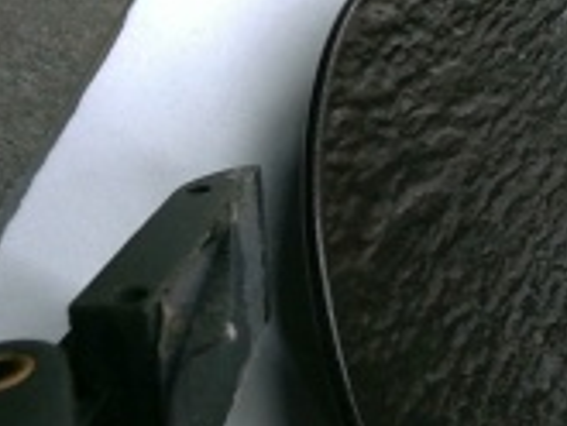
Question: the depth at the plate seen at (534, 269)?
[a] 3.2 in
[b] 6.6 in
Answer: b

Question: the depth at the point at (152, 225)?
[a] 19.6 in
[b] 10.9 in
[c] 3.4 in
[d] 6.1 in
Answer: c

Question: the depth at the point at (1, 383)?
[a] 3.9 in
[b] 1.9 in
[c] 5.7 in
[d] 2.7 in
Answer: d

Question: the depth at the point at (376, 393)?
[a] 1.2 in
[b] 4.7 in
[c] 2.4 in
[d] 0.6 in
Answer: b

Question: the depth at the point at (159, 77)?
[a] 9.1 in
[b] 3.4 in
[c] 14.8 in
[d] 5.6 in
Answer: d

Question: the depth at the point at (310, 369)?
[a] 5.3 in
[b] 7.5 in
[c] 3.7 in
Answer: a

